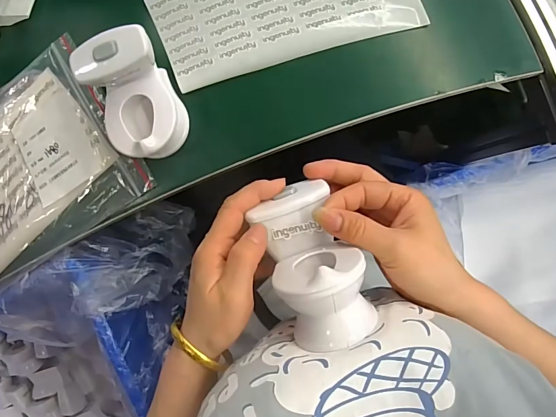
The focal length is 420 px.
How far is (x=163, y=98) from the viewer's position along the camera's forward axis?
13.18 inches

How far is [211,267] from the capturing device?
29.3cm

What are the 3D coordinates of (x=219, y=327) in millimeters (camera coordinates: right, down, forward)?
(-42, 84, 285)

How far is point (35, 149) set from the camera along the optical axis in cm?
37.9

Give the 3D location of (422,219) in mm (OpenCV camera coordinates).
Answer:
(103, 4, 285)

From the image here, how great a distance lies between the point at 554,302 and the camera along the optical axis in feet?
2.735

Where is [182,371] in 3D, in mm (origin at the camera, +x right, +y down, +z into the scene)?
(-75, 126, 299)

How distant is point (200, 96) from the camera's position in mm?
386

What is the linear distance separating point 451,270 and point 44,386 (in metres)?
0.712

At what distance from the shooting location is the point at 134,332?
0.437m

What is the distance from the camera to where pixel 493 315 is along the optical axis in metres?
0.280

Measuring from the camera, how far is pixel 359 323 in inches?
10.72

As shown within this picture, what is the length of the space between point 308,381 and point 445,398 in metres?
0.085

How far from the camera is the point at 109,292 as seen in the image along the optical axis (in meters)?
0.400
